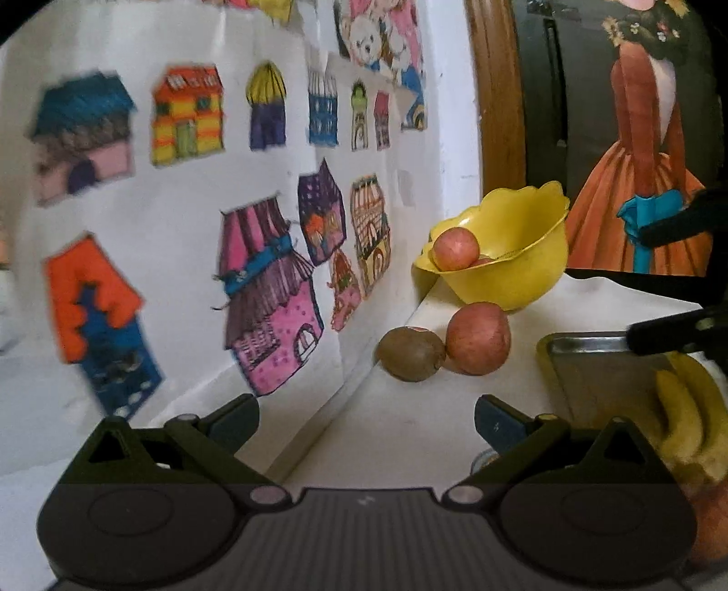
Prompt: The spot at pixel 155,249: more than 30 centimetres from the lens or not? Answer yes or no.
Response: no

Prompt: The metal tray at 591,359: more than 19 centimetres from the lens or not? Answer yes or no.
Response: yes

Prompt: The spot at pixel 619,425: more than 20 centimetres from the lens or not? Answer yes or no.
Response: no

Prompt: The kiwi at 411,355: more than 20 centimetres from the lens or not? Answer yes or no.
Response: yes

